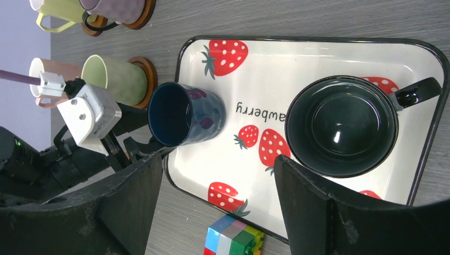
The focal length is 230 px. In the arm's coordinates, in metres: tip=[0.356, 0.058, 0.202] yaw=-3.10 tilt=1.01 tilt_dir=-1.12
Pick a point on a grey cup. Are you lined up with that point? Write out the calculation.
Grey cup: pixel (342, 124)
Where the gripper would land if lowered straight down: (294, 145)
Offset right in the image ≈ 0.059 m
Offset up in the image ≈ 0.026 m
Image right, in the arm's axes = (cos(yaw), sin(yaw)) = (cos(-3.10), sin(-3.10)) = (-0.999, -0.042)
Image up, in the arm's axes = (-sin(yaw), cos(yaw)) = (0.042, -0.999)
Move = offset right * image right + offset up * image up = 0.059 * (-0.999, -0.042) + 0.026 * (0.042, -0.999) = (-0.058, -0.028) m
New position = tip + move = (0.356, 0.058) + (-0.058, -0.028) = (0.298, 0.030) m
Length of the move = sqrt((-0.058)^2 + (-0.028)^2) = 0.064 m
Lined up (within 0.02 m)? 0.064 >= 0.02, so no
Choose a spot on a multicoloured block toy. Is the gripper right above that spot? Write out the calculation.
Multicoloured block toy: pixel (230, 239)
Where the gripper would land if lowered straight down: (294, 145)
Offset right in the image ≈ -0.068 m
Offset up in the image ≈ -0.124 m
Image right, in the arm's axes = (cos(yaw), sin(yaw)) = (cos(-3.10), sin(-3.10)) = (-0.999, -0.042)
Image up, in the arm's axes = (-sin(yaw), cos(yaw)) = (0.042, -0.999)
Move = offset right * image right + offset up * image up = -0.068 * (-0.999, -0.042) + (-0.124) * (0.042, -0.999) = (0.063, 0.127) m
New position = tip + move = (0.356, 0.058) + (0.063, 0.127) = (0.419, 0.185) m
Length of the move = sqrt(0.063^2 + 0.127^2) = 0.142 m
Lined up (within 0.02 m)? 0.142 >= 0.02, so no
